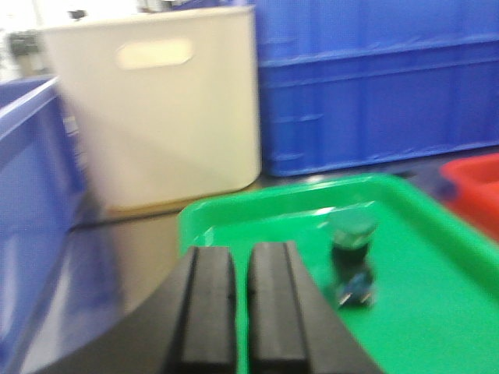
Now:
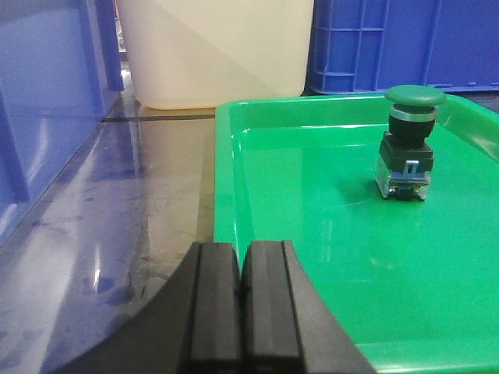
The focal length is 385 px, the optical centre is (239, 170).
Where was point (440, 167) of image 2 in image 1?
[384, 257]
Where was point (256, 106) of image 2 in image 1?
[216, 205]
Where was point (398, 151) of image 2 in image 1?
[342, 264]
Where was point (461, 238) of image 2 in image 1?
[404, 342]
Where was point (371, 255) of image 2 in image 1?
out of view
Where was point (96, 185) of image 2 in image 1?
[73, 318]
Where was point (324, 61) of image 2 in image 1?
[274, 145]
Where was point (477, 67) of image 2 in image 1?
[409, 136]
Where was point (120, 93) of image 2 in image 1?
[85, 191]
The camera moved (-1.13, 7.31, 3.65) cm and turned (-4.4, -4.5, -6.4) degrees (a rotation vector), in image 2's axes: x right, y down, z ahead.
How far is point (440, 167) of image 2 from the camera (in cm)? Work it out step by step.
Same point in image 1: (384, 257)
Lens distortion: small
With the camera's turn undone = (384, 257) rotated by (4.4, 4.5, 6.4) degrees = (408, 246)
Parallax in y = 246 - 167 = 79 px
Pixels from centre = 246 - 170 = 76 px
Depth = (focal length * move down - pixels from centre * move ahead) / parallax = (385 * 7.31 - 76 * 3.65) / 79 = (2814.35 - 277.4) / 79 = 2536.95 / 79 = 32.1 cm
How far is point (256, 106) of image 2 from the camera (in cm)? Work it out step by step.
Same point in image 1: (216, 205)
Lens distortion: small
With the camera's turn undone = (216, 205) rotated by (4.4, 4.5, 6.4) degrees = (244, 174)
Parallax in y = 174 - 106 = 68 px
Pixels from centre = 174 - 170 = 4 px
Depth = (focal length * move down - pixels from centre * move ahead) / parallax = (385 * 7.31 - 4 * 3.65) / 68 = (2814.35 - 14.6) / 68 = 2799.75 / 68 = 41.2 cm
